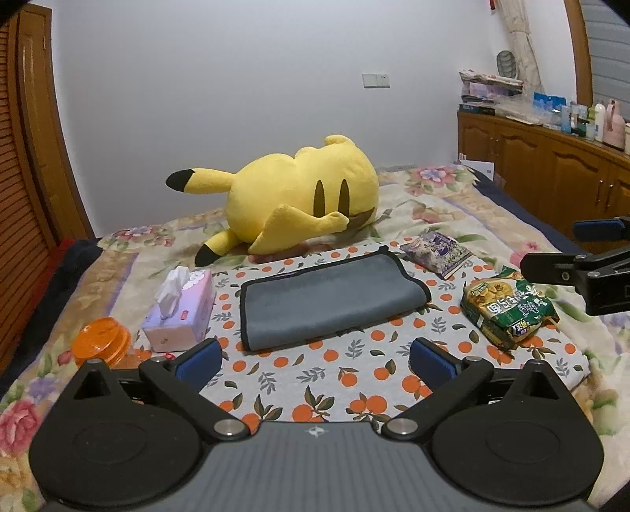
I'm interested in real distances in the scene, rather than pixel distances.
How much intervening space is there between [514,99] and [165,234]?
197.7cm

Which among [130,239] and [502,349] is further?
[130,239]

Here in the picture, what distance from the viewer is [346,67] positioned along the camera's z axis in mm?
1435

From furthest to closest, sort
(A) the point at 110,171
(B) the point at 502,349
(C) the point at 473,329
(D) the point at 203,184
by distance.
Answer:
(A) the point at 110,171 > (D) the point at 203,184 > (C) the point at 473,329 > (B) the point at 502,349

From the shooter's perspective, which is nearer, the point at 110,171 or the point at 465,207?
the point at 465,207

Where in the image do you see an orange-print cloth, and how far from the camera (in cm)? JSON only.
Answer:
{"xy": [315, 378], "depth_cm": 37.5}

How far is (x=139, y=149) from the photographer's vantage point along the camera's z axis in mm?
1433

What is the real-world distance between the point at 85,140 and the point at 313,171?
67.02 inches

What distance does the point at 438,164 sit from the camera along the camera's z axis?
1.859 m

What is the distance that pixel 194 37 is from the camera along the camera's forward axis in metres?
1.155

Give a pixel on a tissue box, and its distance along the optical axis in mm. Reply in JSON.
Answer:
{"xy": [181, 315], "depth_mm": 423}

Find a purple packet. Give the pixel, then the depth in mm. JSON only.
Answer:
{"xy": [437, 252], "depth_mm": 553}

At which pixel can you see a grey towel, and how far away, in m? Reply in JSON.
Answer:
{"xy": [330, 299], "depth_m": 0.491}

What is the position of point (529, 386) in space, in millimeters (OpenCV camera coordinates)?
(70, 38, 73)

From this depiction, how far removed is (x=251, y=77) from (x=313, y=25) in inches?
19.70

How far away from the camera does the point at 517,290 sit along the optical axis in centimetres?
41.2

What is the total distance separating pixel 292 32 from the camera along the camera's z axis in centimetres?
126.3

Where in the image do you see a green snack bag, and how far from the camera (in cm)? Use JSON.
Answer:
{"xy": [508, 307], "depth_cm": 37.8}

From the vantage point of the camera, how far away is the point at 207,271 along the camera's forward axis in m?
0.532

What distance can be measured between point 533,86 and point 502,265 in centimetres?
160.9

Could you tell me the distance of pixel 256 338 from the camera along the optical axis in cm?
41.7

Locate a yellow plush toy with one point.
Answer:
(299, 204)

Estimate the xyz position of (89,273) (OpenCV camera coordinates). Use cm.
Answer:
(-65.3, 0.3, 65.0)
